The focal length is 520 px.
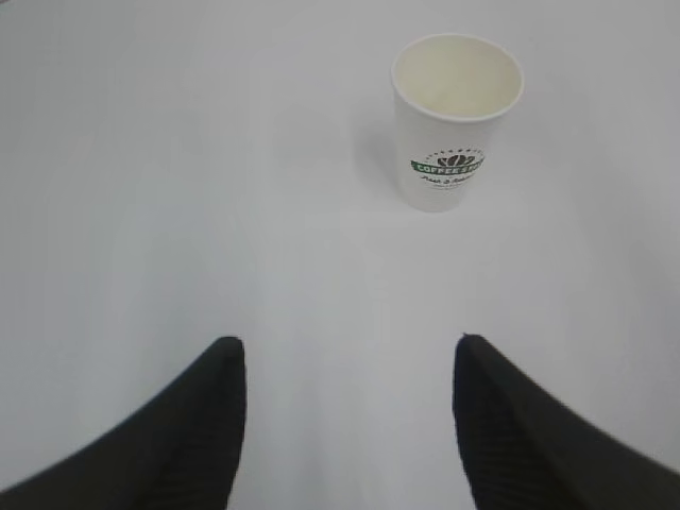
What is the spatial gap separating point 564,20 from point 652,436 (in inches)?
17.11

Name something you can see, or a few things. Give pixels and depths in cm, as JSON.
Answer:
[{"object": "cup", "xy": [458, 122], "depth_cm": 32.9}]

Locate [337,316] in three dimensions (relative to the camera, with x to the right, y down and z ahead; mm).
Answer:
(-2, 57, 382)

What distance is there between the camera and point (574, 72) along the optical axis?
527 mm

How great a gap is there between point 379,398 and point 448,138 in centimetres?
17.9

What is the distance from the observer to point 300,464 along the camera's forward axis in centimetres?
32.7

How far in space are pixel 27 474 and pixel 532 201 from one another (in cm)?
41.3

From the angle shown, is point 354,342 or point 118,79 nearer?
point 354,342

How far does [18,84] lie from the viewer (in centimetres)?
52.1

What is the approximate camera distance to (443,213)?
43.4 centimetres

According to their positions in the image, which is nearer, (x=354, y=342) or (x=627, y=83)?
(x=354, y=342)

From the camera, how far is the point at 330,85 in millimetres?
519

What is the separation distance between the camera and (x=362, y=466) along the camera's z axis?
12.84 inches

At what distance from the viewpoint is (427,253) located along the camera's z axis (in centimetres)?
41.2

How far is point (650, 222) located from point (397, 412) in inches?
10.31

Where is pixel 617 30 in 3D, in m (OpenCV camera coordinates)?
(0.297, -0.222, 0.564)

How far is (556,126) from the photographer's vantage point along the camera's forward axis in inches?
19.15
